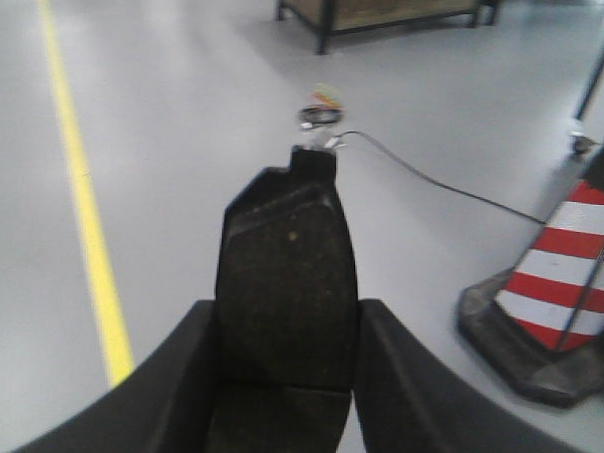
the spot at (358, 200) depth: 1.78m.
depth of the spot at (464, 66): 2.69m.
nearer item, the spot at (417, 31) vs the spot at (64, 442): The spot at (64, 442).
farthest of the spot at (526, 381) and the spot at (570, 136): The spot at (570, 136).
